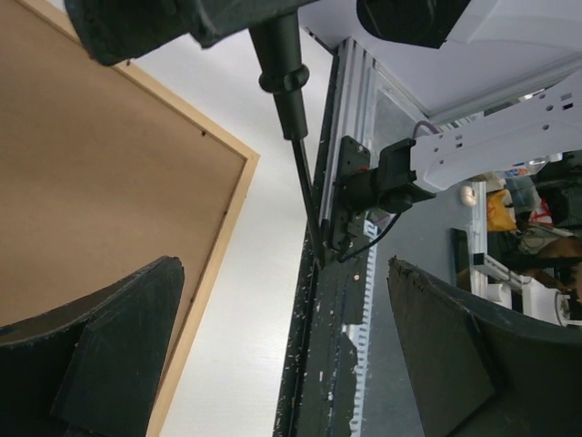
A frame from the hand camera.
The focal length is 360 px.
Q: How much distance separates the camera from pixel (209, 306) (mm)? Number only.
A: 397
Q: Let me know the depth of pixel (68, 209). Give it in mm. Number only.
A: 316
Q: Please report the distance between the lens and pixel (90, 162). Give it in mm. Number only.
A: 334
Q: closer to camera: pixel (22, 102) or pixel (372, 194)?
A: pixel (22, 102)
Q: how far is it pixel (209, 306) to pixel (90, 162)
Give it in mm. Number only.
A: 190
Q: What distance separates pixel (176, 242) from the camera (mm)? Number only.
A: 378
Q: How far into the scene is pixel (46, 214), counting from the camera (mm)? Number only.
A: 304
